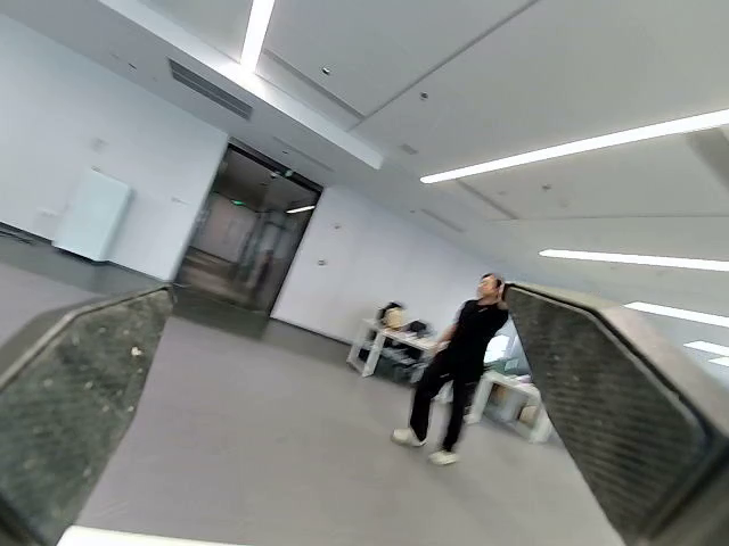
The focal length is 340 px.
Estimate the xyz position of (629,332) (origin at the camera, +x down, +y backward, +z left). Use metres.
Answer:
(0.008, -0.058, -0.046)

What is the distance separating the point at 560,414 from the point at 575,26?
6.777 ft

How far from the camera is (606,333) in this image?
60 millimetres

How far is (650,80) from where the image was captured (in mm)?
1612

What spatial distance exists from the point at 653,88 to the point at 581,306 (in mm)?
2298

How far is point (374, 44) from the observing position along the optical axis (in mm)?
2012

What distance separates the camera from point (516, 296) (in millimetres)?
87

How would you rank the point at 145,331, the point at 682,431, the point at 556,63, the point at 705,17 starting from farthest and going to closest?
1. the point at 556,63
2. the point at 705,17
3. the point at 145,331
4. the point at 682,431

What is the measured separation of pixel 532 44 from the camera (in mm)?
1670

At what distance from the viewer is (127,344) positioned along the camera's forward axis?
7.3cm

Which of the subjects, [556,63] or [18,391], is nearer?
[18,391]

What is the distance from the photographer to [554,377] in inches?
2.85

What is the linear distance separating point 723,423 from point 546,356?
32 mm

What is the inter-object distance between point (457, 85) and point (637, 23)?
0.889 metres

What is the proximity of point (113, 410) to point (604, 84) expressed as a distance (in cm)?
233.4

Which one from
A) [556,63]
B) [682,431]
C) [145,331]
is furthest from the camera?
[556,63]

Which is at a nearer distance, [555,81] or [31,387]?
[31,387]

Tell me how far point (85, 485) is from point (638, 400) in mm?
94

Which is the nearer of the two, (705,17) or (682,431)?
(682,431)

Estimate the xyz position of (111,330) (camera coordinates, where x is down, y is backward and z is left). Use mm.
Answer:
(9, -68, 49)

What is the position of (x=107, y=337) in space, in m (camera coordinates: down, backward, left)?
(0.010, -0.067, 0.048)

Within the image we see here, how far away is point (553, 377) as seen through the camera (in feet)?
0.239

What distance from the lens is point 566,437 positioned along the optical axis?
6.9 cm
